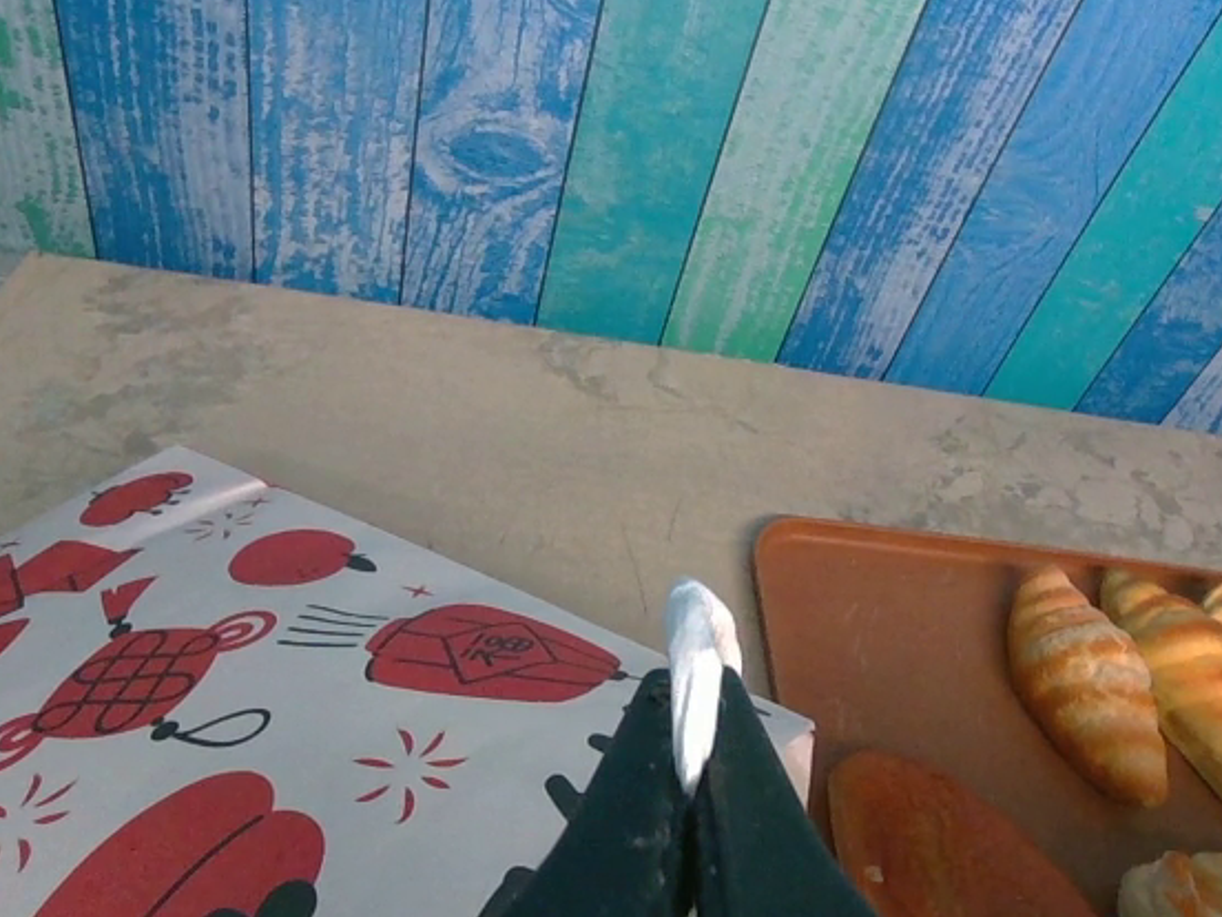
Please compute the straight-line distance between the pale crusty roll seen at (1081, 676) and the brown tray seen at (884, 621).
Roughly 10.5 cm
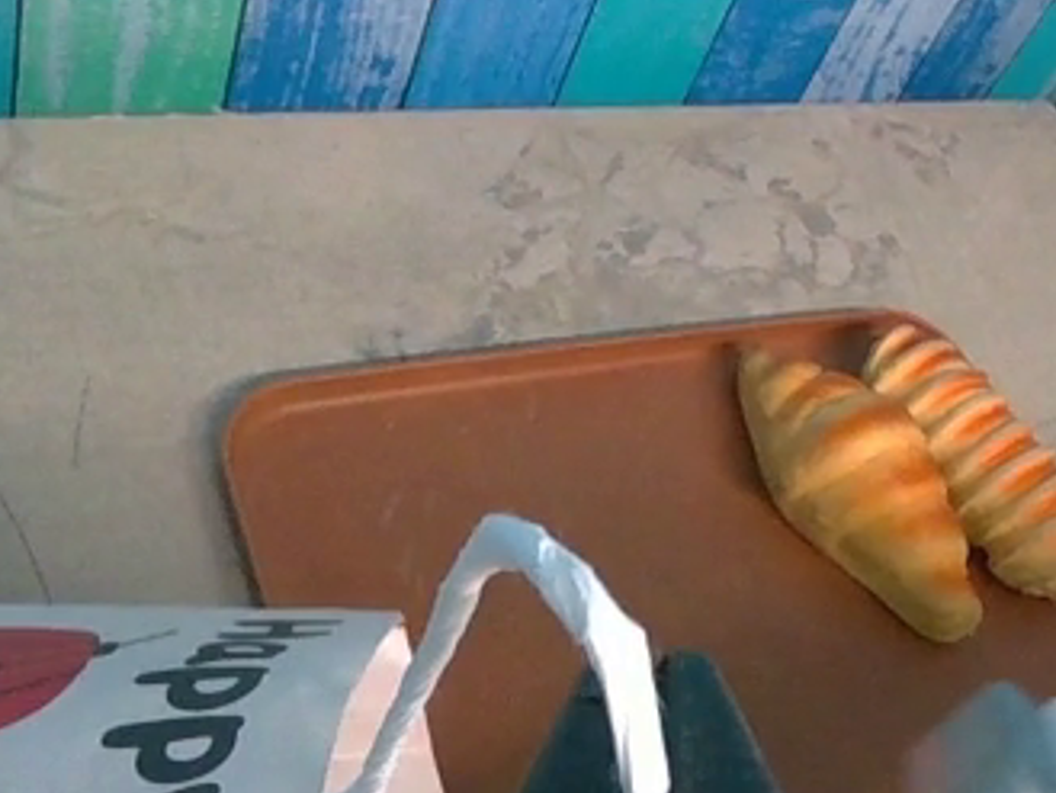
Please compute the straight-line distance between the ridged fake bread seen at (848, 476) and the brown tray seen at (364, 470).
Roughly 19.6 cm
